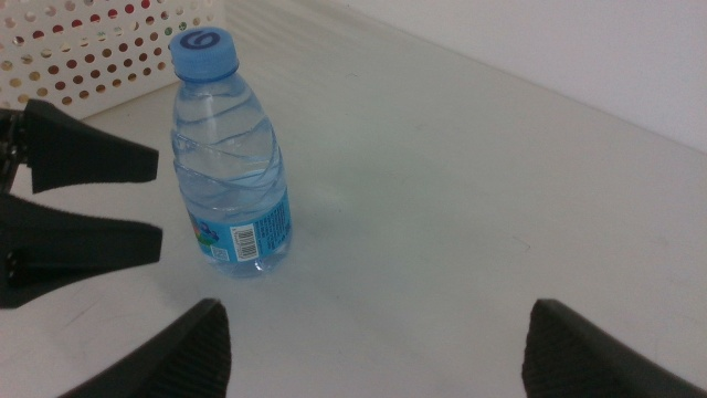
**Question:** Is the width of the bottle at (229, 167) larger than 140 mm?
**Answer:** No.

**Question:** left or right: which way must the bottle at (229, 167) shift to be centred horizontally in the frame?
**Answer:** Right.

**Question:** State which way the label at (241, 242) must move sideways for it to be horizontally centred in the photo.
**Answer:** Right.

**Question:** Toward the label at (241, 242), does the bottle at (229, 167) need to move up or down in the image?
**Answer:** Down.

